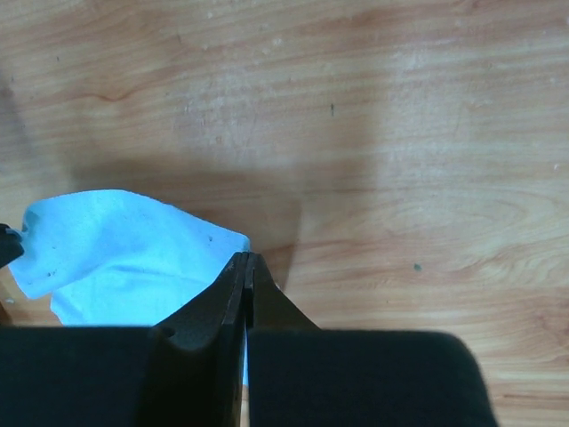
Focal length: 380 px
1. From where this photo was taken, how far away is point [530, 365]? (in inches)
7.4 in
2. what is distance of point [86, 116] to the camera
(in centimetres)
17.7 cm
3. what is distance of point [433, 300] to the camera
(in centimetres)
18.4 cm
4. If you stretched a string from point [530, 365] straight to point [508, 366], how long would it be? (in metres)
0.009 m
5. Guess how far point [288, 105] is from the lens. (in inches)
6.2 in
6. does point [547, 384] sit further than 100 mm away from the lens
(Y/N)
Y
